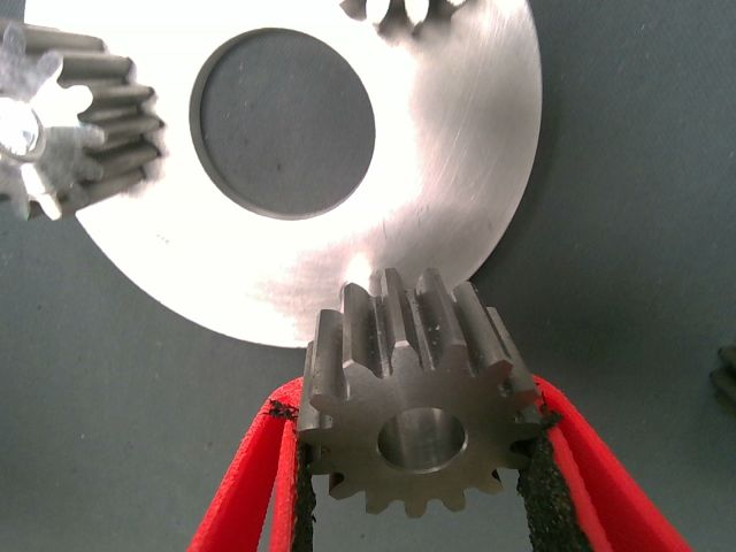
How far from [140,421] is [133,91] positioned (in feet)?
0.417

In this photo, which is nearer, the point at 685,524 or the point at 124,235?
the point at 124,235

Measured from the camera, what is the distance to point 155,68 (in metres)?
0.114

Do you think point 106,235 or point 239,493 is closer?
point 239,493

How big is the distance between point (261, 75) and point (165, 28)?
2.5 cm

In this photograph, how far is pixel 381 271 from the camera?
0.136 metres

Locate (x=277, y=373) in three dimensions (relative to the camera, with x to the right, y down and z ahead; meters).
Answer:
(-0.036, 0.038, 0.161)

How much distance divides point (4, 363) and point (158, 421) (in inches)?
2.33

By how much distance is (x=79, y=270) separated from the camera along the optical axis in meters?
0.146

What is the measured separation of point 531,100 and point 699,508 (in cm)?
18.7

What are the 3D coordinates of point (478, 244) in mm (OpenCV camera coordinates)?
(31, -8, 132)

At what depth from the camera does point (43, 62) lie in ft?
0.295

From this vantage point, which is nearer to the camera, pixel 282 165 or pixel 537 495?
pixel 537 495

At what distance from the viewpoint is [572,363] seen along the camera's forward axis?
0.158 metres

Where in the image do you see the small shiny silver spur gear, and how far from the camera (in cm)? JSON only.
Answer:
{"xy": [416, 392], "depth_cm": 7.1}

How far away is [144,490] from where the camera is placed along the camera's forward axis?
18.8cm

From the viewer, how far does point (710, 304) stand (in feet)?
0.484

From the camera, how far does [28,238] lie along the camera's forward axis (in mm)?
142
